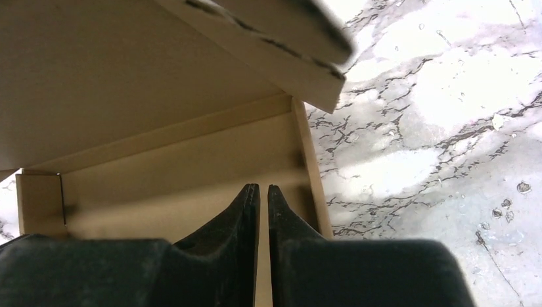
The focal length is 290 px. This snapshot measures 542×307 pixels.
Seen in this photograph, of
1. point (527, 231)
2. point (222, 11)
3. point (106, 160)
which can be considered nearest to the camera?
point (222, 11)

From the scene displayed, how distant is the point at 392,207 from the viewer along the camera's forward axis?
6.50 inches

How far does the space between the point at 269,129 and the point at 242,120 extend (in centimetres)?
1.8

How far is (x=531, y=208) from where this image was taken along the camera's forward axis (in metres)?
0.148

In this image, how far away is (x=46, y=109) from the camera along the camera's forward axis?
0.389ft

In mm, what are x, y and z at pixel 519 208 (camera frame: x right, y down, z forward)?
(133, 29, 150)

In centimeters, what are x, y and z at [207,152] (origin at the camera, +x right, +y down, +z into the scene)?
(-4.3, -0.1, 19.1)

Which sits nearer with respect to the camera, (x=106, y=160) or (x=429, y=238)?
(x=429, y=238)

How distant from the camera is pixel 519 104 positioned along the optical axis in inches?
6.03

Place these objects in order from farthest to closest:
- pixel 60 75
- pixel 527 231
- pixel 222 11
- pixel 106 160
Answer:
pixel 106 160, pixel 527 231, pixel 60 75, pixel 222 11

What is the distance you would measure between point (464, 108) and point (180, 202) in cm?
18.5

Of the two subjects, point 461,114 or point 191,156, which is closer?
point 461,114

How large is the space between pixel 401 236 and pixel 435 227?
19mm

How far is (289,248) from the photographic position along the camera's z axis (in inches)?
1.31

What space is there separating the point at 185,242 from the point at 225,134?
12.0 cm

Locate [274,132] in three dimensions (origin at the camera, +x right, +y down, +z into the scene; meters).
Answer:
(0.002, -0.013, 0.182)

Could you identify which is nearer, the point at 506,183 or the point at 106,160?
the point at 506,183

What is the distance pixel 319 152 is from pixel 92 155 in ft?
0.507

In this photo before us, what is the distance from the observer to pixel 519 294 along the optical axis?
0.147 meters

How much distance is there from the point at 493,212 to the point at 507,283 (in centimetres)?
3.7

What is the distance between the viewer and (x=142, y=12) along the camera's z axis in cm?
7.7

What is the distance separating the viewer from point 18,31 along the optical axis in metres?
0.077

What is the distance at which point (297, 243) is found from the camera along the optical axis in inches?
1.32
